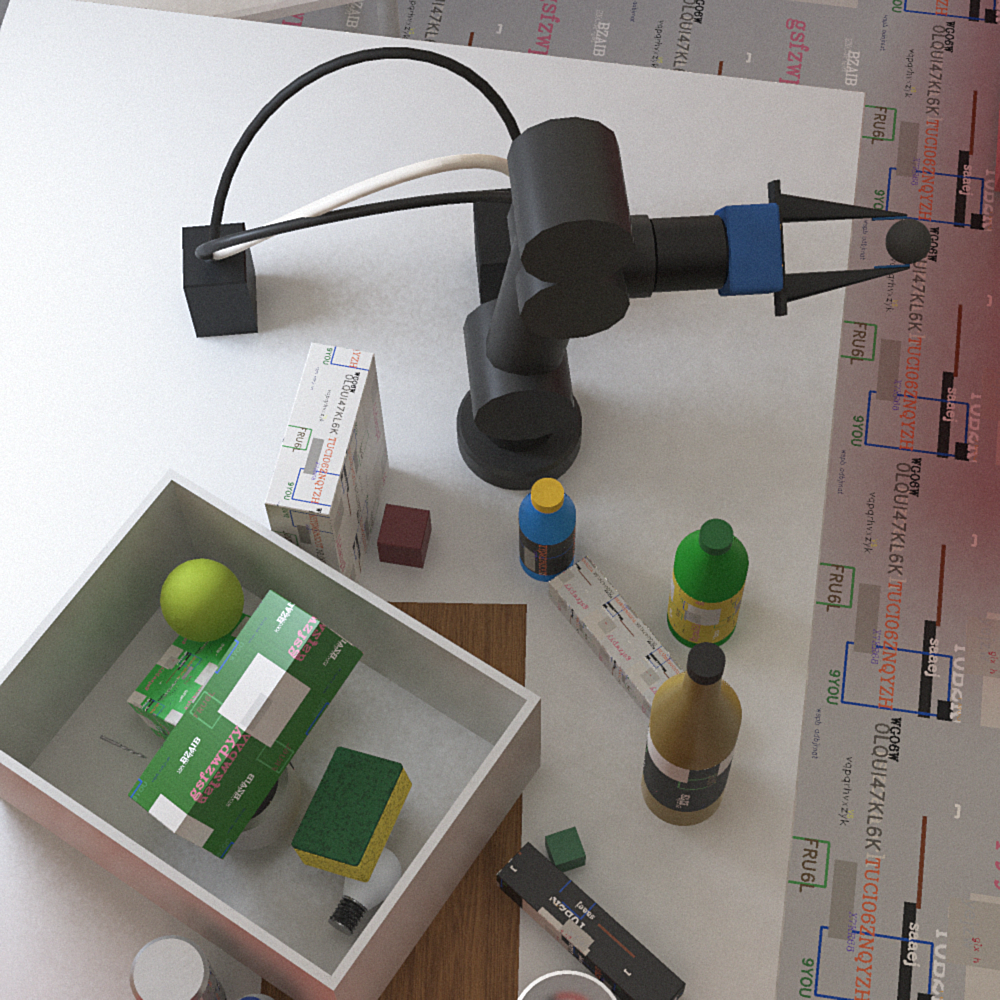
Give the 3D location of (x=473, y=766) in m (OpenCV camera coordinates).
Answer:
(-0.024, 0.245, 1.923)

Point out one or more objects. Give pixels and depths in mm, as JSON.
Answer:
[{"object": "box", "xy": [331, 460], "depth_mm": 1826}, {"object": "bottle", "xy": [546, 530], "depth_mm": 1919}]

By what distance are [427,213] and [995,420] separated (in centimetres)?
107.0

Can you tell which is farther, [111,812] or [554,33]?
[554,33]

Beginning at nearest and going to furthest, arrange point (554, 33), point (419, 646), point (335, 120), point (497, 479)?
point (419, 646) → point (497, 479) → point (335, 120) → point (554, 33)

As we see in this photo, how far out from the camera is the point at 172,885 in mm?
1728

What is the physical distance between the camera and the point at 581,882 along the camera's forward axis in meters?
1.875

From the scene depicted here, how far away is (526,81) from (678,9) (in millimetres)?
1059

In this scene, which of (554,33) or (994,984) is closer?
(994,984)

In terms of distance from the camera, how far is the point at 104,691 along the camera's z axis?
196.2cm

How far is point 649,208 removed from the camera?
2.205 meters

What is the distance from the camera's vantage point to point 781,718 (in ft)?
6.375

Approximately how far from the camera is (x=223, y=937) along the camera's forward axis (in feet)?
5.866

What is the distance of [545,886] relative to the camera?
6.024 ft

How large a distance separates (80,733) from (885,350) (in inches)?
57.60

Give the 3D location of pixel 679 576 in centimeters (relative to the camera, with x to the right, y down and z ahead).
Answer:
(16.1, 6.9, 187.1)

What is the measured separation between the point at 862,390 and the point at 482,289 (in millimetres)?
1014

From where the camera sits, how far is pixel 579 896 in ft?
6.009
